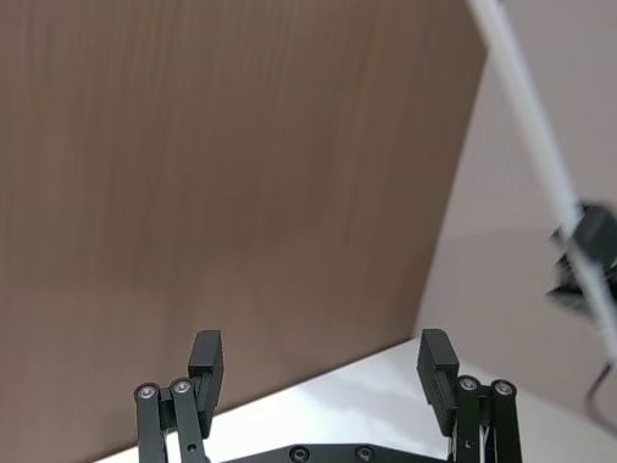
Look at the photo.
What's the range from the camera to the spot at pixel (472, 239)? Tell me briefly.
Estimated at 32.2 inches.
Of the spot at pixel (127, 436) and the spot at pixel (444, 148), which lies nearer to the camera? Tell me briefly.
It's the spot at pixel (127, 436).
Along the viewing direction, how far away is the spot at pixel (248, 412)? Tell me briefly.
21.6 inches.
the depth at the spot at pixel (165, 4)? Tell me briefly.
I'd say 14.4 inches.
